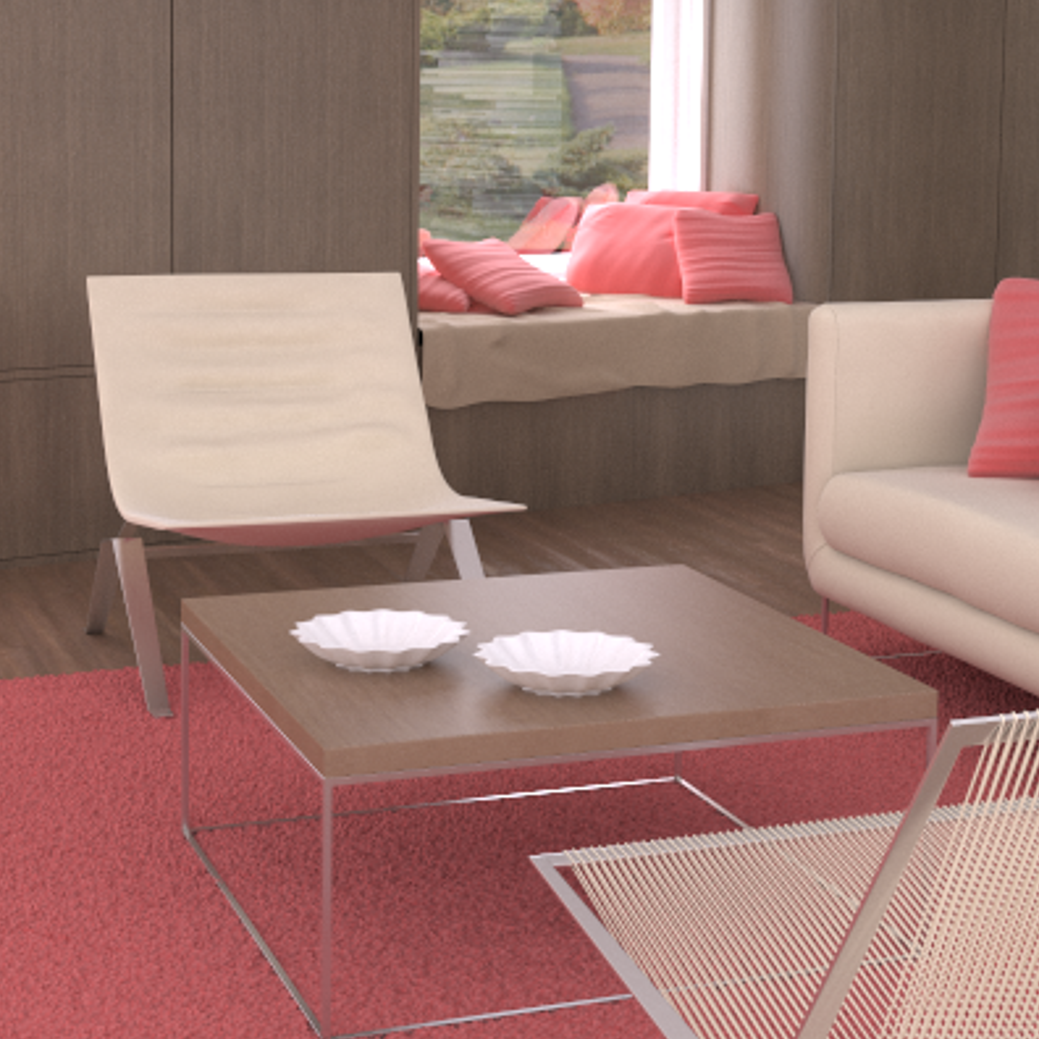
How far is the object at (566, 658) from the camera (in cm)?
313.3
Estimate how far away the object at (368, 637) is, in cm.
324.2
